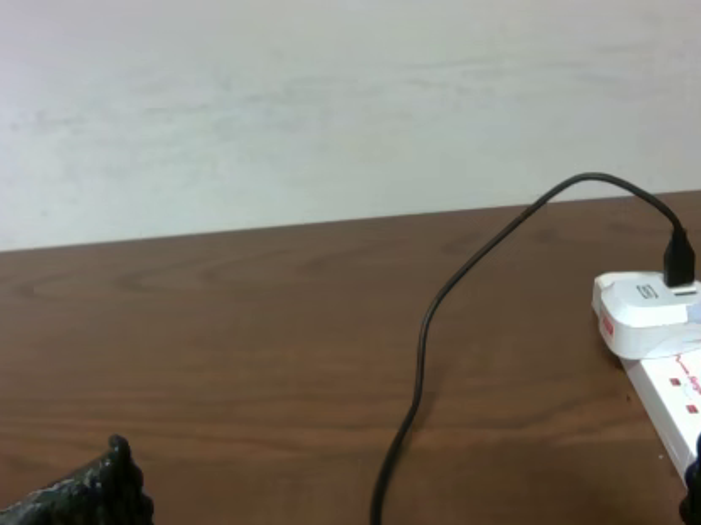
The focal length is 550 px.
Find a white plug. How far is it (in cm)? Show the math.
Location: (661, 319)
Opposite edges: (660, 274), (660, 357)
Size in the image = 357 - 274 = 83 px
Physical size: about 5.1 cm
Distance from the camera = focal length * physical size / size in the image = 550 * 5.1 / 83 = 33.8 cm
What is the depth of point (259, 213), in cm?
61.4
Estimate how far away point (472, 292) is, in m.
0.46
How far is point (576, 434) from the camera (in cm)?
31.9
